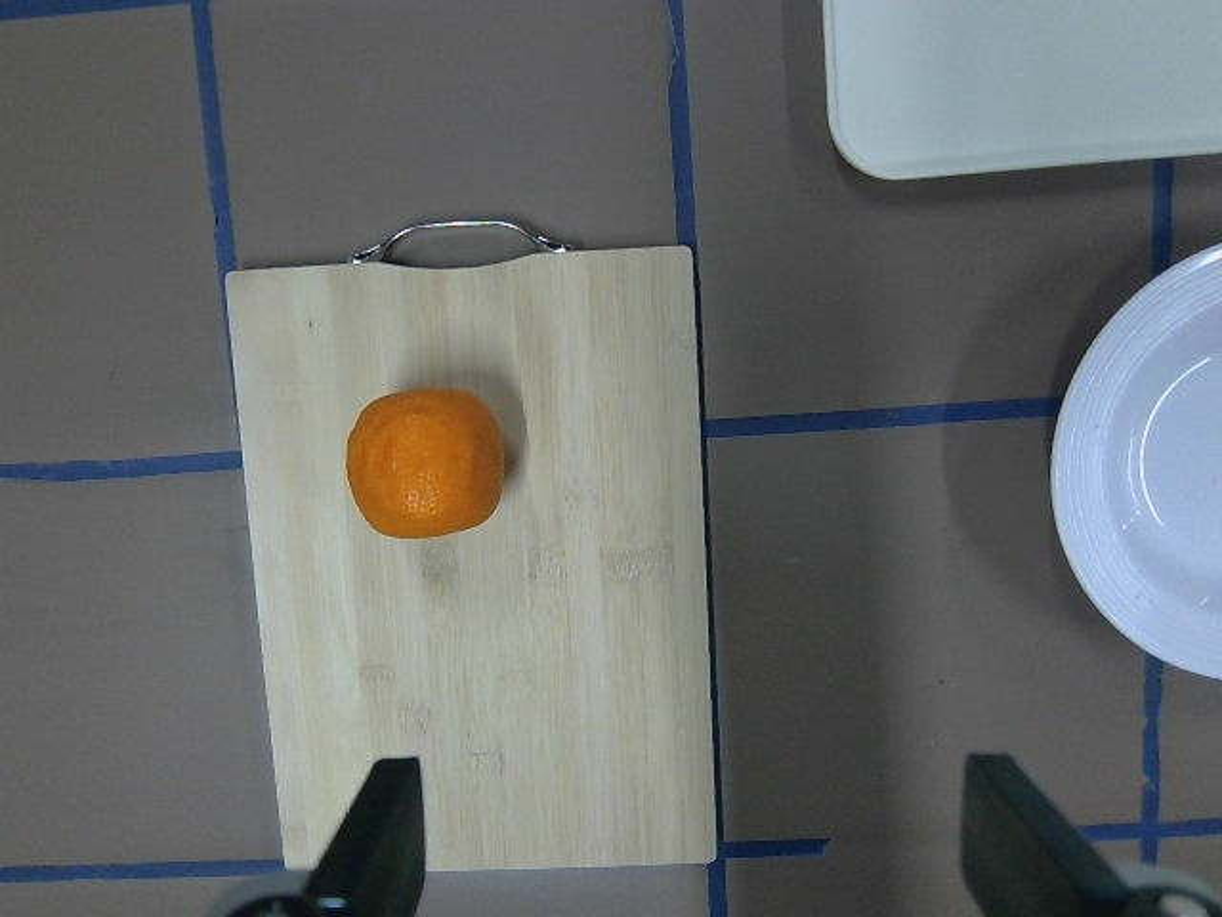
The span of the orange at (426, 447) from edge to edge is seven centimetres.
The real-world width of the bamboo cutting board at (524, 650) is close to twenty-four centimetres.
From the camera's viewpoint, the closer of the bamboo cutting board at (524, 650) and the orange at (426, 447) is the orange.
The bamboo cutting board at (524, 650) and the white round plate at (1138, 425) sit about thirty-four centimetres from each other.
